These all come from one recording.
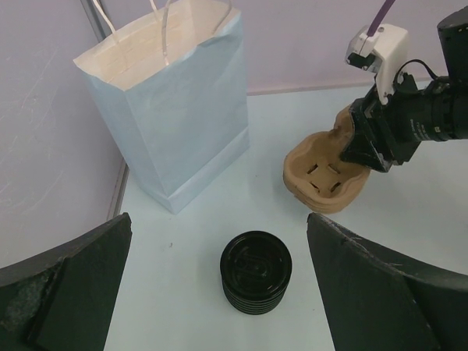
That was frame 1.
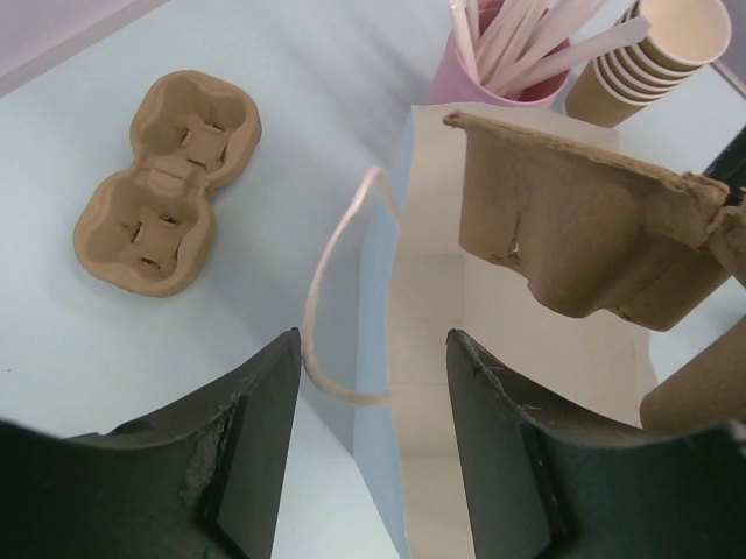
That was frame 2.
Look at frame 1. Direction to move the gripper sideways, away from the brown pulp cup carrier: left.
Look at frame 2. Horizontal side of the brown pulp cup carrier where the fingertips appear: right
